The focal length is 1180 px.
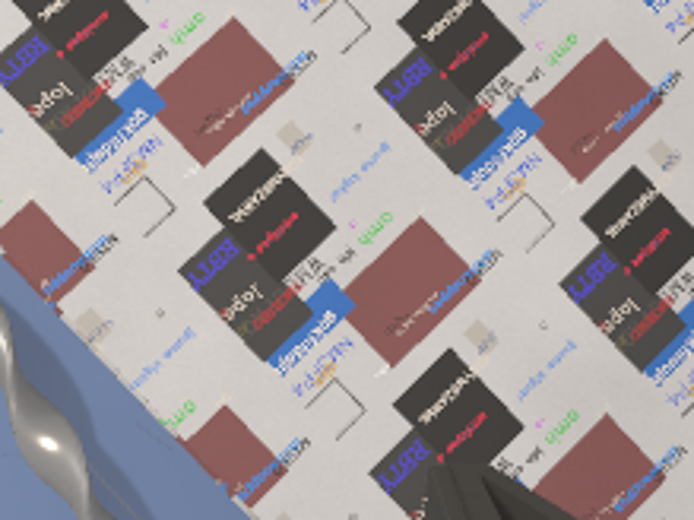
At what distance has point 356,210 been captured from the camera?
0.229 meters

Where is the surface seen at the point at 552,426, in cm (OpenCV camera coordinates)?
(3.9, 3.2, 23.2)

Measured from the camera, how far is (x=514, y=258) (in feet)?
0.770

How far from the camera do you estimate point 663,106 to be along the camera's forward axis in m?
0.246

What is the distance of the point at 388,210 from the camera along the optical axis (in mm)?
230

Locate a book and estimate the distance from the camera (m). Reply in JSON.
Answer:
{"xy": [480, 214], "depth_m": 0.234}

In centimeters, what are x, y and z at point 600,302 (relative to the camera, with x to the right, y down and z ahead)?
(4.9, 0.9, 23.7)

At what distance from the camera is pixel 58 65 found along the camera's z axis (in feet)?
0.721

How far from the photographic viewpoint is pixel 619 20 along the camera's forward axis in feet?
0.806

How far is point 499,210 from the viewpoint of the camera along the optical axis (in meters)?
0.235

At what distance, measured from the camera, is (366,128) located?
9.11 inches
